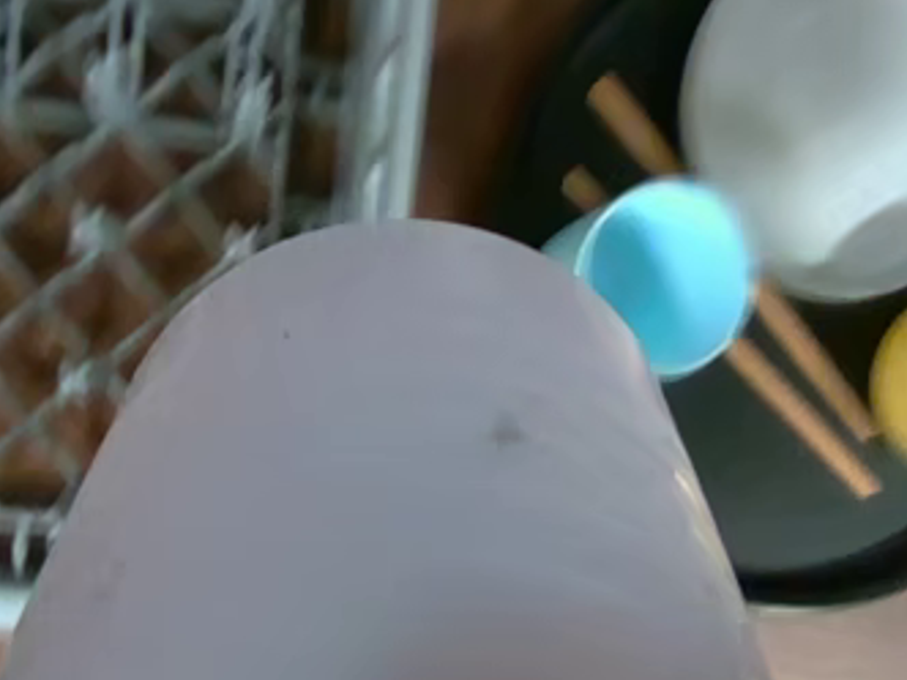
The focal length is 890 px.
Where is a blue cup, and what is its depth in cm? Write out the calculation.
Position in the image: (657, 252)
Edge pixels: (615, 203), (737, 337)
Span in pixels = √((737 - 615)² + (337 - 203)²) = 181 px
True span ≈ 7.4 cm
Distance = focal length × true span / span in pixels = 890 × 7.4 / 181 = 36.4 cm
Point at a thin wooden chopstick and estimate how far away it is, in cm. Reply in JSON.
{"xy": [616, 105], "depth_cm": 42.6}
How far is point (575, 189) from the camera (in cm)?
43.0
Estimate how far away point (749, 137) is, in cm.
44.2
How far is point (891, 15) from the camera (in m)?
0.447
